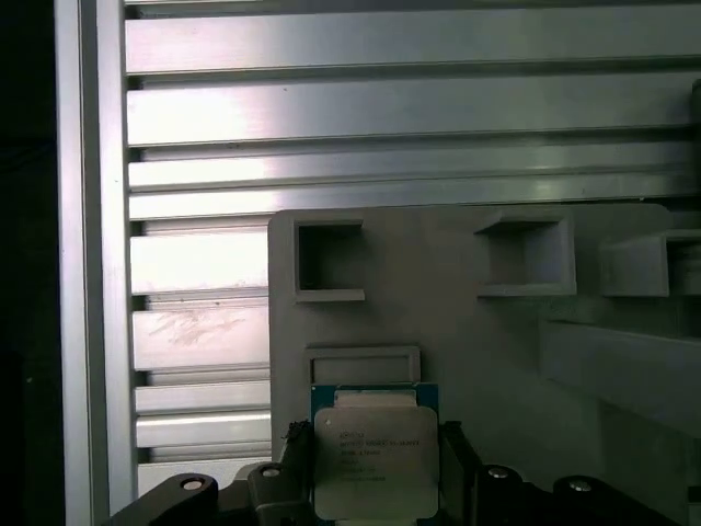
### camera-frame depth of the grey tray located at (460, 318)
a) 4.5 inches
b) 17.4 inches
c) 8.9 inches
c

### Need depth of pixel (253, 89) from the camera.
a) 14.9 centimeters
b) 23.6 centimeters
b

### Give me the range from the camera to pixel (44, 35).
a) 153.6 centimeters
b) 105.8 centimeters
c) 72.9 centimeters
b

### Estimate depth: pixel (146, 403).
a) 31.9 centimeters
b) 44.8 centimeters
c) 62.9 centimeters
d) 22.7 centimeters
d

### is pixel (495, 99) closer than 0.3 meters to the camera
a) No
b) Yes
b

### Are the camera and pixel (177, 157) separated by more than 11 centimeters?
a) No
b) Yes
b

